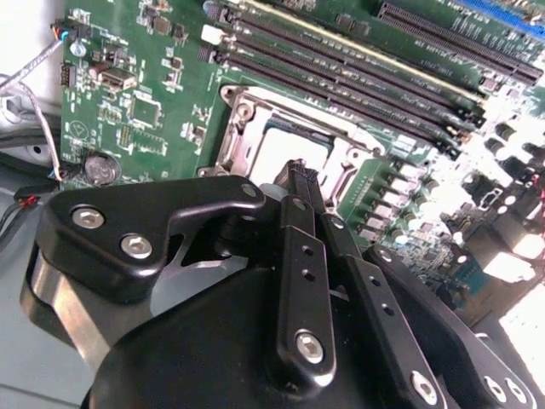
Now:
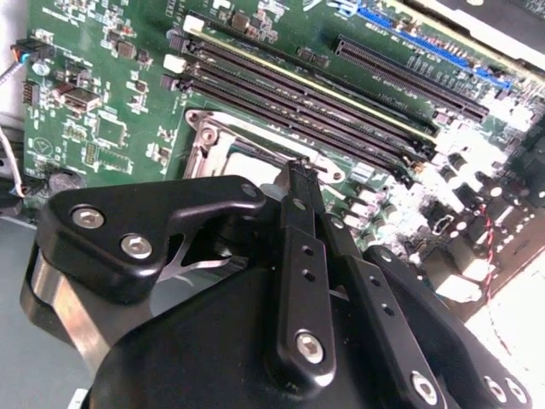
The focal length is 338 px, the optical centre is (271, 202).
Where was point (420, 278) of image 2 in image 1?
[463, 259]
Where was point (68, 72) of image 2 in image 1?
[105, 50]
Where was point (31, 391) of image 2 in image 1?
[76, 367]
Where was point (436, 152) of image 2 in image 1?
[484, 120]
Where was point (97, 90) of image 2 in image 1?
[132, 69]
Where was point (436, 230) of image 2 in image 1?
[482, 205]
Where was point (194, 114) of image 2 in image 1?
[229, 90]
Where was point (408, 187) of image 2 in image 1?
[453, 159]
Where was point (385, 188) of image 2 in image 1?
[426, 163]
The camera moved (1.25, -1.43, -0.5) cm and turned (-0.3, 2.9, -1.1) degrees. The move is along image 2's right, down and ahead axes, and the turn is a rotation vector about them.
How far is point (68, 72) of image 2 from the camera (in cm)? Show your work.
Same point in image 1: (105, 50)
Lens distortion: small
Without the rotation = (105, 50) rotated by (0.3, -2.9, 1.1) degrees = (86, 40)
Parallax in y = 40 - 72 = -32 px
Pixels from centre = 40 - 202 = -162 px
Depth = (focal length * move down - pixels from centre * move ahead) / parallax = (338 * (-1.43) - (-162) * (-0.5)) / (-32) = (-483.34 - 81) / (-32) = -564.34 / (-32) = 17.6 cm
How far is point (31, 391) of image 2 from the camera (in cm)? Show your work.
Same point in image 1: (76, 367)
Lens distortion: small
Without the rotation = (76, 367) rotated by (0.3, -2.9, 1.1) degrees = (50, 366)
Parallax in y = 366 - 391 = -25 px
Pixels from centre = 366 - 202 = 164 px
Depth = (focal length * move down - pixels from centre * move ahead) / parallax = (338 * (-1.43) - 164 * (-0.5)) / (-25) = (-483.34 - (-82)) / (-25) = -401.34 / (-25) = 16.1 cm
